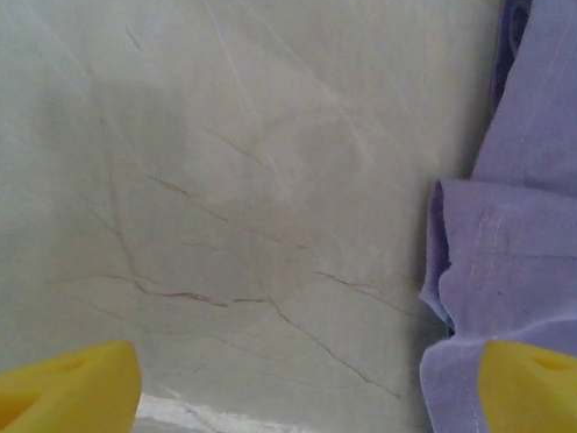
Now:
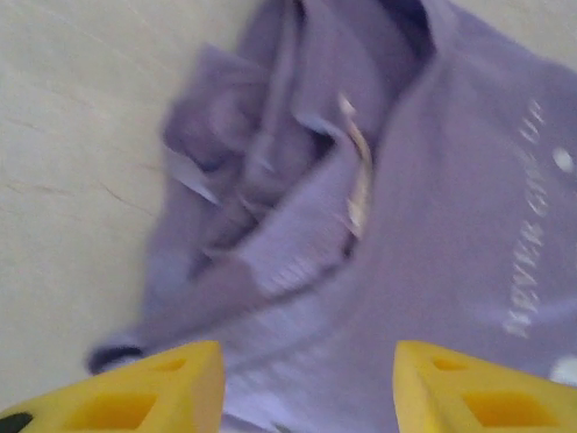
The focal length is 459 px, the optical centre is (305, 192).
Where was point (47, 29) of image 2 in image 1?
[239, 36]
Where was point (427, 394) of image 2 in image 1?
on the gripper
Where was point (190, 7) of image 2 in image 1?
[438, 45]
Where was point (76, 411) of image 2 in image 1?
on the gripper
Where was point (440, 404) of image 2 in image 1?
on the gripper
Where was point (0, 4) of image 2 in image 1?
out of view
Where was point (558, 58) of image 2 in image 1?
out of view
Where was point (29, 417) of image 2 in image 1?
on the gripper
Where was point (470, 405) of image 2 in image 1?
on the gripper
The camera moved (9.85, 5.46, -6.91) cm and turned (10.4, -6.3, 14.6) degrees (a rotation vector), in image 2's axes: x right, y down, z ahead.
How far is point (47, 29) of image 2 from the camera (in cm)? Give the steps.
Match in image 1: (239, 36)
Lens distortion: small
With the camera's turn undone = (239, 36) rotated by (-10.4, 6.3, -14.6) degrees = (266, 139)
Shift in x = 266 - 47 = 219 px
Pixels from centre = 266 - 305 = -39 px
Depth = (focal length * move right - pixels from centre * move ahead) / shift = (459 * 9.85 - (-39) * (-6.91)) / 219 = (4521.15 - 269.49) / 219 = 4251.66 / 219 = 19.4 cm
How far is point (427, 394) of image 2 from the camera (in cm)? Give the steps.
Match in image 1: it moves with the camera, so can't triangulate
Depth by eye: about 7.0 cm
